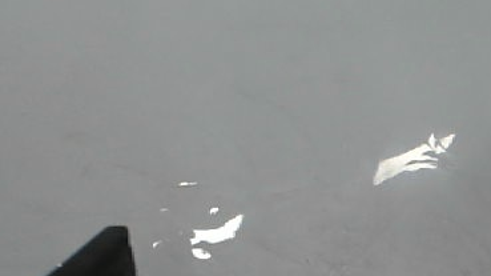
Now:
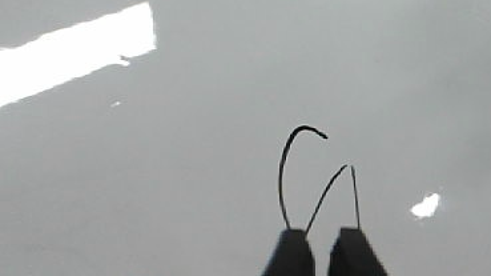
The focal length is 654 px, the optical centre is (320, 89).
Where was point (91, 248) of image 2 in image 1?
[308, 112]
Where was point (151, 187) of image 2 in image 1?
[379, 59]
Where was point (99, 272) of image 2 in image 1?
[311, 141]
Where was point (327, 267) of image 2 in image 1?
on the gripper
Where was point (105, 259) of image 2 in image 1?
[320, 128]
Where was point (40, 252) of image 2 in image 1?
[257, 101]
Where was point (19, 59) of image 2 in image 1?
out of view
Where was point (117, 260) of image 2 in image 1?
[332, 133]
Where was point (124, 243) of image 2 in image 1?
[342, 116]
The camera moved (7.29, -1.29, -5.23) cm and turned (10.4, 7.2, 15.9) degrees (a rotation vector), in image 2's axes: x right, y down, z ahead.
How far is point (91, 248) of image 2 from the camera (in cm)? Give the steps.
Match in image 1: (308, 112)
Lens distortion: small
Without the rotation = (308, 112) rotated by (-10.4, -7.2, -15.9) degrees = (249, 247)
Shift in x = 249 - 91 = 158 px
Pixels from centre = 249 - 320 = -71 px
Depth = (focal length × move right - pixels from centre × move ahead) / shift = (654 × 7.29 - (-71) × (-5.23)) / 158 = (4767.66 - 371.33) / 158 = 4396.33 / 158 = 27.8 cm
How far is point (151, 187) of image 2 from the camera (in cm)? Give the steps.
Match in image 1: (379, 59)
Lens distortion: small
Without the rotation = (379, 59) rotated by (-10.4, -7.2, -15.9) degrees = (304, 173)
Shift in x = 304 - 151 = 153 px
Pixels from centre = 304 - 320 = -16 px
Depth = (focal length × move right - pixels from centre × move ahead) / shift = (654 × 7.29 - (-16) × (-5.23)) / 153 = (4767.66 - 83.68) / 153 = 4683.98 / 153 = 30.6 cm
